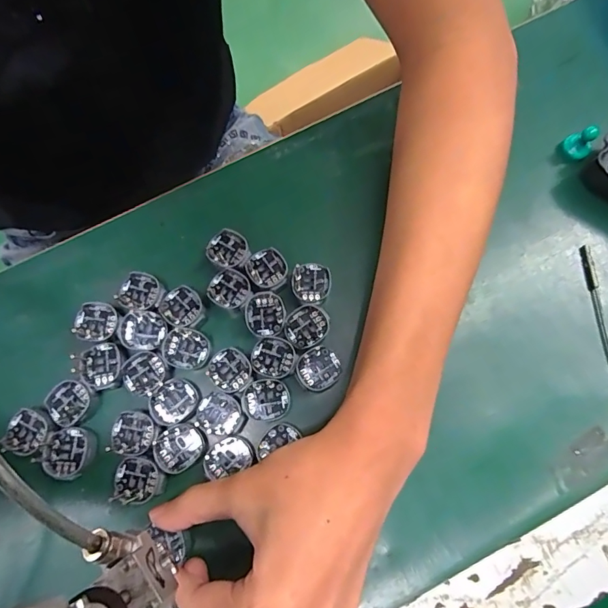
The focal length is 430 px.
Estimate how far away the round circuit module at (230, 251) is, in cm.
28.7
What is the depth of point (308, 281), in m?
0.276
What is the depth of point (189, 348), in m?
0.265
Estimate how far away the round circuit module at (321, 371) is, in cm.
26.4
